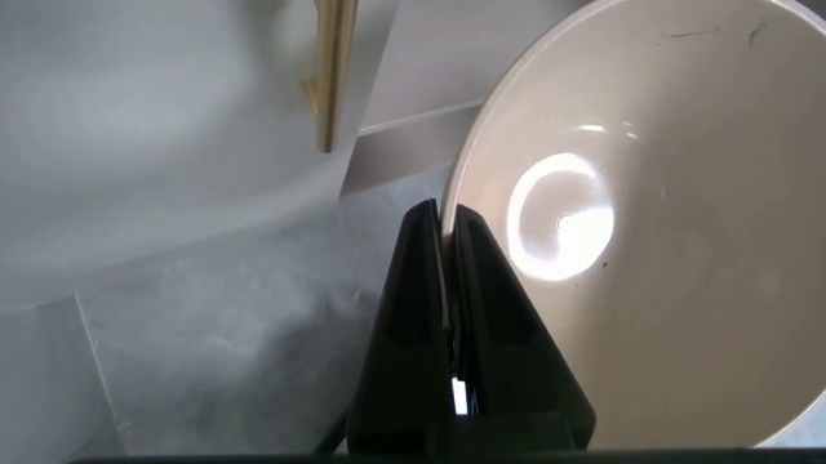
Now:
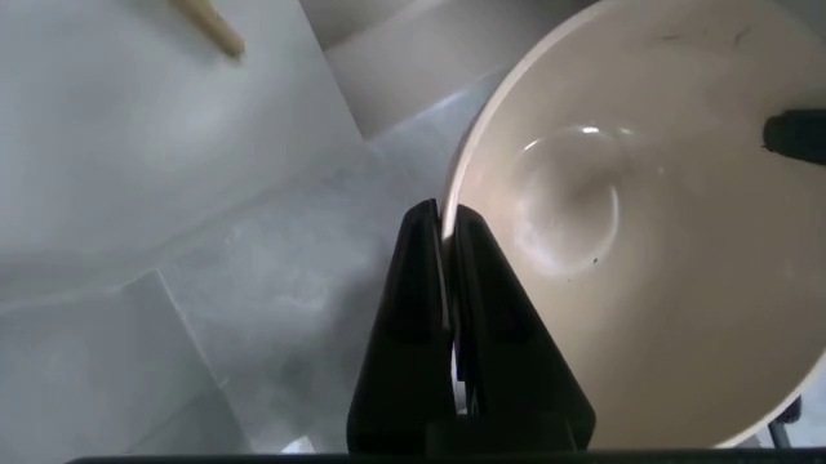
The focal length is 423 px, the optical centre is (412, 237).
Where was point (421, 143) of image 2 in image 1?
[377, 209]
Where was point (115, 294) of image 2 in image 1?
[28, 313]
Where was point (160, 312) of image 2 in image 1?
[72, 339]
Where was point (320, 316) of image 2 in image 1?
[249, 362]
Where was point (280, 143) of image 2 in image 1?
[277, 198]
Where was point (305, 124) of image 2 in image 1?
[307, 186]
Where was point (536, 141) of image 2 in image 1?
hidden
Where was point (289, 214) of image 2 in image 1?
[237, 255]
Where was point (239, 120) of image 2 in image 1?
[263, 178]
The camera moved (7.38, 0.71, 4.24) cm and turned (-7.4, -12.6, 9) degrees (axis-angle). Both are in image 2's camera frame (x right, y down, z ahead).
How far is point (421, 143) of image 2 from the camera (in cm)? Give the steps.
Same point in image 1: (377, 209)
Lens distortion: small
Without the rotation = (377, 209) rotated by (7.4, 12.6, -9) degrees = (462, 152)
Disparity in x = 462 - 421 = 41 px
Pixels from centre = 462 - 412 = 50 px
Depth = (focal length × move right - pixels from centre × move ahead) / disparity = (423 × 7.38 - 50 × 4.24) / 41 = (3121.74 - 212) / 41 = 2909.74 / 41 = 71.0 cm
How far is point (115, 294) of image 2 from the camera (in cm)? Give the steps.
Same point in image 1: (28, 313)
Lens distortion: small
Without the rotation = (28, 313) rotated by (7.4, 12.6, -9) degrees = (186, 293)
Disparity in x = 186 - 115 = 71 px
Pixels from centre = 186 - 412 = -226 px
Depth = (focal length × move right - pixels from centre × move ahead) / disparity = (423 × 7.38 - (-226) × 4.24) / 71 = (3121.74 - (-958.24)) / 71 = 4079.98 / 71 = 57.5 cm
